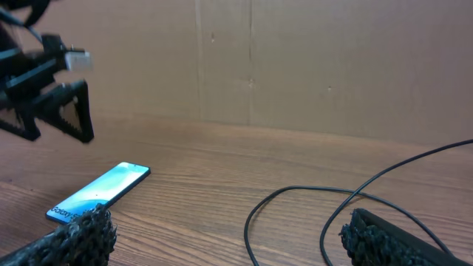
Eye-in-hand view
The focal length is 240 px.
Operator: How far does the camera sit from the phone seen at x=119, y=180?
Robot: Approximately 423 millimeters
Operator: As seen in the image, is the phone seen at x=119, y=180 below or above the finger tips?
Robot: Above
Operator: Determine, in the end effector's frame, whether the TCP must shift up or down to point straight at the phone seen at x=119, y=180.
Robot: Down
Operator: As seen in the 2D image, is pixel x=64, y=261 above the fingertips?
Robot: No
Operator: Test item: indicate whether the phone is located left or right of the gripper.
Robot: Left
